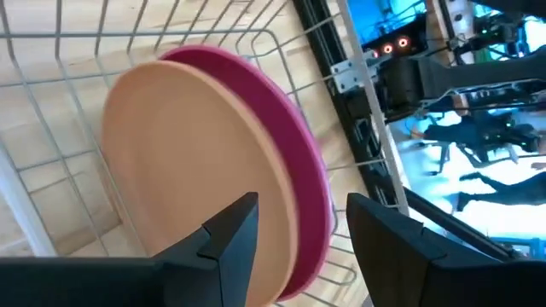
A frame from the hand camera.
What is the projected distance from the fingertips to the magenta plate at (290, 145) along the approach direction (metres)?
Around 0.048 m forward.
